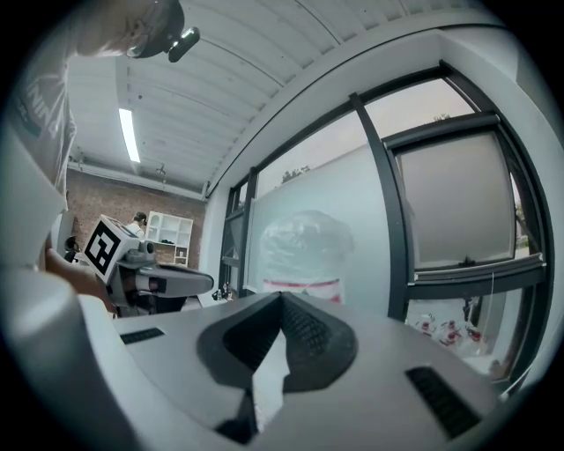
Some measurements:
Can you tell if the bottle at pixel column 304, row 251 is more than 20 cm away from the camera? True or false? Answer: true
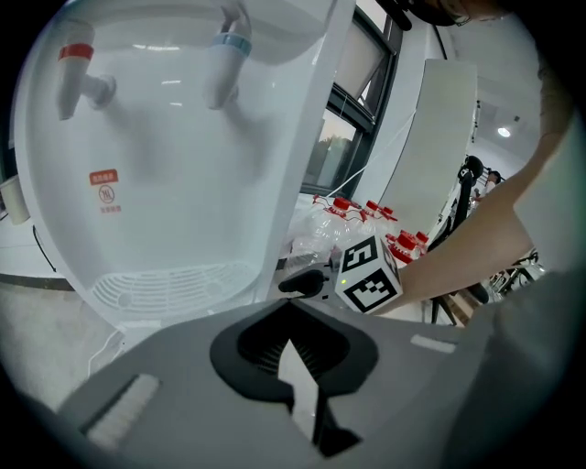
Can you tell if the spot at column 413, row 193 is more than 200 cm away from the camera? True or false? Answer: false
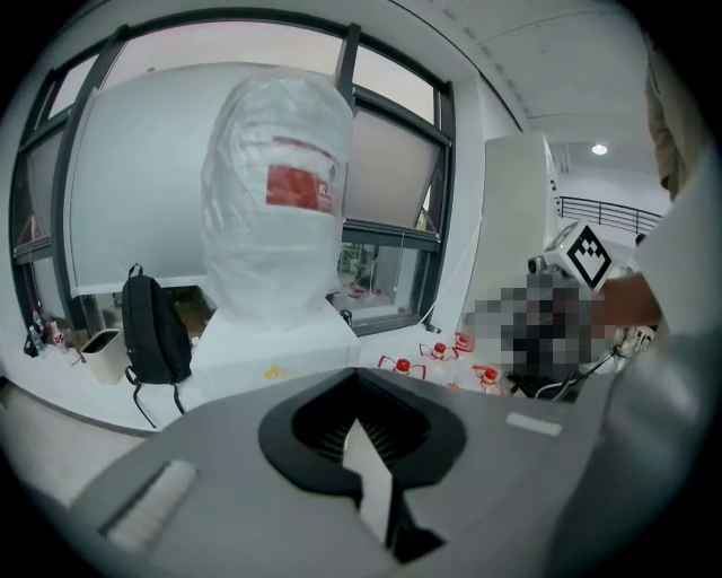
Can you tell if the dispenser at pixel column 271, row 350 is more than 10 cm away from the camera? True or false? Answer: true
